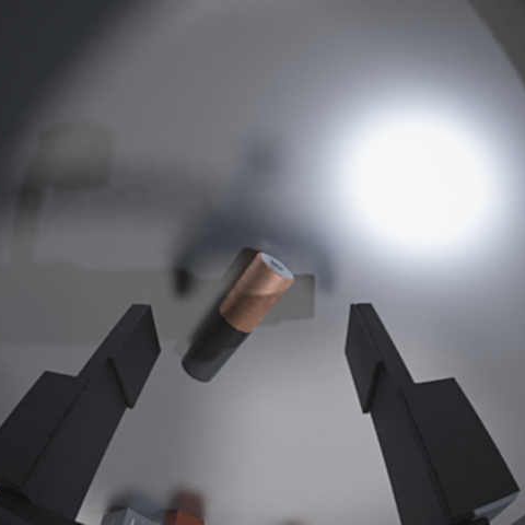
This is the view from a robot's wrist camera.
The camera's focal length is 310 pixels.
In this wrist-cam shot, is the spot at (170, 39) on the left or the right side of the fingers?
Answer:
Left
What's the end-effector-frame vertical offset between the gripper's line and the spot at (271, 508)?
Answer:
Down: 0.205 meters
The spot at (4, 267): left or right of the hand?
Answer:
Left
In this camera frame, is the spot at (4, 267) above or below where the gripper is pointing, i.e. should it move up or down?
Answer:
Up
